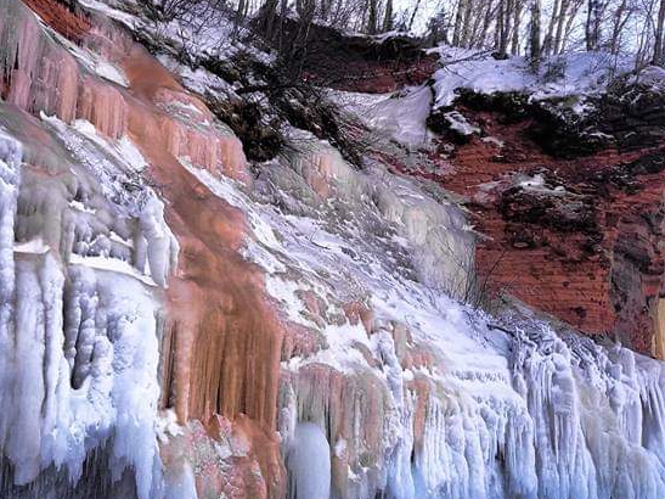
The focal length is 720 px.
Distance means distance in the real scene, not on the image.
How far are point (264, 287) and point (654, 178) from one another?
8667 mm

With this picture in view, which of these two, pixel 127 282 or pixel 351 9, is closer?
pixel 127 282

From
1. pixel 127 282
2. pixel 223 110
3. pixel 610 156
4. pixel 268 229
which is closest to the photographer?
pixel 127 282

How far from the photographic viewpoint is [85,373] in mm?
4583

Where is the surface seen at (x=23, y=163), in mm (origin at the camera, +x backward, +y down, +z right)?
(-4735, -576, -2073)

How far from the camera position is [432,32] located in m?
16.0

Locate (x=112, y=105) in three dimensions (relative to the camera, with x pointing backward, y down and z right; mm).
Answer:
(-6572, -1336, -2042)

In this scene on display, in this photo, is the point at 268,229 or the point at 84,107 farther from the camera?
the point at 268,229

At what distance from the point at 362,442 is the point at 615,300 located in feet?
25.1

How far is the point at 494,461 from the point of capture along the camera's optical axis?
8.38m

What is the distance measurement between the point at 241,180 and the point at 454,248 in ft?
15.8

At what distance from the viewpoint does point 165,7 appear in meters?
10.4

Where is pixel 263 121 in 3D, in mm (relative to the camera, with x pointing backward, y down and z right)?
(-9488, -1705, -926)

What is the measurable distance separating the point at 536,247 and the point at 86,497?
939 cm

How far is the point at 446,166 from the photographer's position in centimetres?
1294

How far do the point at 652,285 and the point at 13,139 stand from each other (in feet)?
39.8

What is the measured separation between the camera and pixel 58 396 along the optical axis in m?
4.36

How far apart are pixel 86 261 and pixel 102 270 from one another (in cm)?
12

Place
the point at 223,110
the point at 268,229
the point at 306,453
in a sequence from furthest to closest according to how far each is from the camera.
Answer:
the point at 223,110 → the point at 268,229 → the point at 306,453

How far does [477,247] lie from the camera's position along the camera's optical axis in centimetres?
1247

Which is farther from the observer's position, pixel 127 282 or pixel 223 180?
pixel 223 180

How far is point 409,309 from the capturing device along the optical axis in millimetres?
8698

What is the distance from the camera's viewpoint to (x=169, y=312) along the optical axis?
521 centimetres
